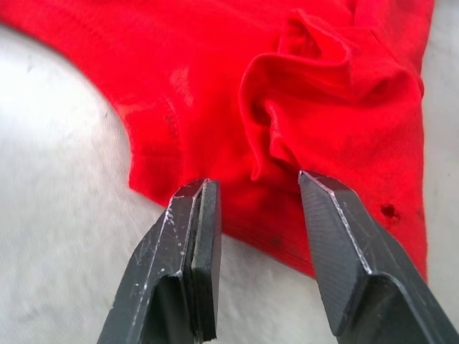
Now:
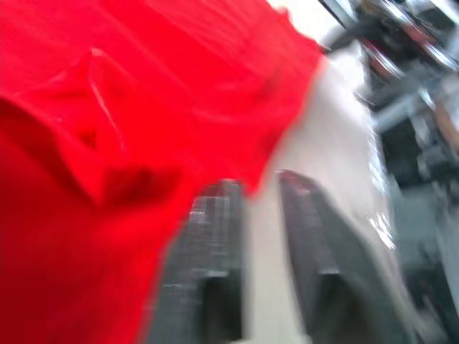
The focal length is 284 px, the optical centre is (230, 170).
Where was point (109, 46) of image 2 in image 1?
out of view
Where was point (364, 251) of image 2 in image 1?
on the gripper
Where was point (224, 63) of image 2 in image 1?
out of view
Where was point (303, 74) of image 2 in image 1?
out of view
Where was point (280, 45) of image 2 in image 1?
out of view
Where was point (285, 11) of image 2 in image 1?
out of view
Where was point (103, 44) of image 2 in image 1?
out of view
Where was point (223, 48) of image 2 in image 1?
out of view
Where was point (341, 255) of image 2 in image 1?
on the gripper
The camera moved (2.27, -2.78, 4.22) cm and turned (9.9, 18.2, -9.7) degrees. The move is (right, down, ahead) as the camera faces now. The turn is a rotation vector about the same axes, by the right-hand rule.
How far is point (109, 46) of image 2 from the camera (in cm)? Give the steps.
In image 1: out of view, so can't triangulate
Depth by eye ≈ 14.7 cm
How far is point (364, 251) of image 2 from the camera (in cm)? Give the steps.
In image 1: it moves with the camera, so can't triangulate
Depth by eye ≈ 6.4 cm
